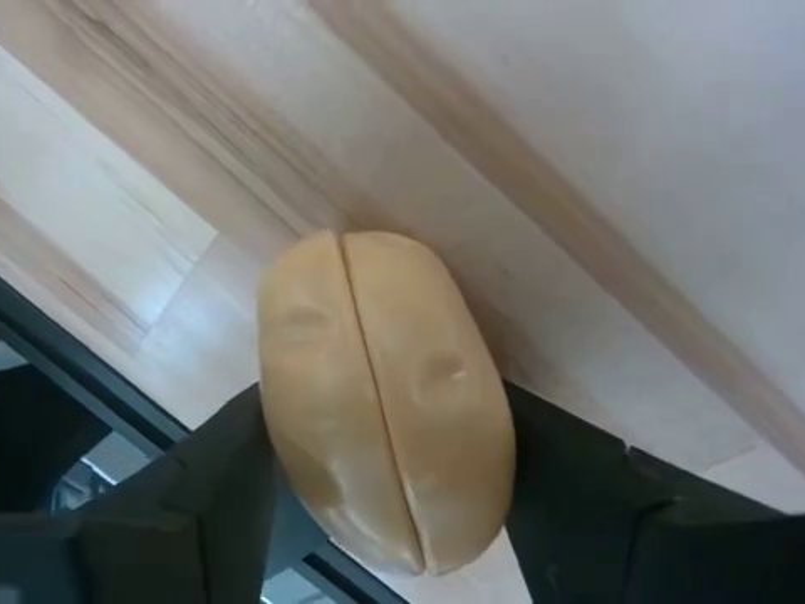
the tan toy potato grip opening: 3.5 centimeters
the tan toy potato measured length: 5.6 centimeters
